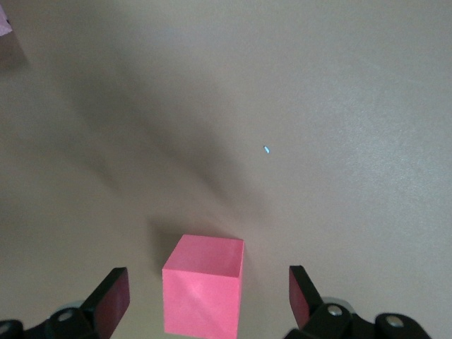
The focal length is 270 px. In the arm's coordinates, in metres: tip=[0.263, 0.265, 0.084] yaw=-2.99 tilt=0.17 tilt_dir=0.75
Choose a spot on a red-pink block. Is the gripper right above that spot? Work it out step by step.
Red-pink block: pixel (203, 268)
Going straight down, the gripper lands at: (228, 215)
Error right in the picture ≈ -0.013 m
Error up in the picture ≈ -0.020 m
Picture right, in the arm's axes = (cos(yaw), sin(yaw)) = (cos(-2.99), sin(-2.99)) = (-0.989, -0.151)
Picture up, in the arm's axes = (-sin(yaw), cos(yaw)) = (0.151, -0.989)
Move = error right × picture right + error up × picture up = -0.013 × (-0.989, -0.151) + (-0.020) × (0.151, -0.989) = (0.010, 0.022) m
New position = tip + move = (0.263, 0.265) + (0.010, 0.022) = (0.273, 0.287) m
Distance to move = √(0.010² + 0.022²) = 0.024 m
Lined up (within 0.02 m)? 0.024 ≥ 0.02, so no
